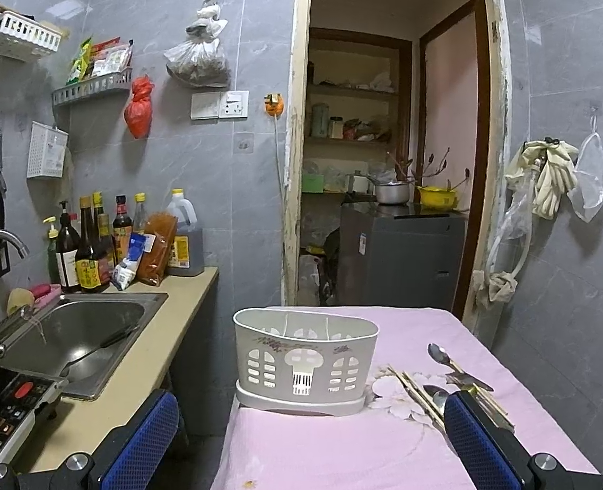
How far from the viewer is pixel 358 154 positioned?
2305mm

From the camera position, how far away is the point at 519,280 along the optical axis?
1.01m

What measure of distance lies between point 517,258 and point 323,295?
1.31 meters

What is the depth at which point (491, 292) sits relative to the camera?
96.6 cm

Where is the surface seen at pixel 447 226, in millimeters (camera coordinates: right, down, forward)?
(692, -108, 1451)

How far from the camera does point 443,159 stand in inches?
68.78

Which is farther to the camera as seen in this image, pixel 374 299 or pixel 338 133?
pixel 338 133

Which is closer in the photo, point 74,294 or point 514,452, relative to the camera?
point 514,452

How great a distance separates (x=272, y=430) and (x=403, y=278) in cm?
122.1

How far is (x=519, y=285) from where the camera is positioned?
1013mm

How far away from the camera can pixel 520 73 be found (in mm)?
894

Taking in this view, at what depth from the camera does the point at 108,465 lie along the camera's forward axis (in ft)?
0.19

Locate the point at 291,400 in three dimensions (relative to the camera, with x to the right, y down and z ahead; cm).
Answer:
(-1.4, 20.7, 40.2)

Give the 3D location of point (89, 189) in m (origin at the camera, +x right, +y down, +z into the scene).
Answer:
(-0.703, -0.217, 0.921)

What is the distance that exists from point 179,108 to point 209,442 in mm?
1249

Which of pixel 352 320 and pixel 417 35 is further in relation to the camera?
pixel 417 35

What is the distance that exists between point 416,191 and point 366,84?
0.99 m

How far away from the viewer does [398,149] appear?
2.19 m

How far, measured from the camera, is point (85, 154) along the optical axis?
89.4 cm

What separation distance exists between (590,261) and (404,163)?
1.61m

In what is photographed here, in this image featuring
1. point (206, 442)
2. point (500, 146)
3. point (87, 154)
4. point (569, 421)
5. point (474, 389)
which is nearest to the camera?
point (474, 389)

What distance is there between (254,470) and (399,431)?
0.20m

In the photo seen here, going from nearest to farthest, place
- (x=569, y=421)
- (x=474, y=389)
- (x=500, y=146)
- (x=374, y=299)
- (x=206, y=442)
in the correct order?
(x=474, y=389)
(x=569, y=421)
(x=500, y=146)
(x=206, y=442)
(x=374, y=299)
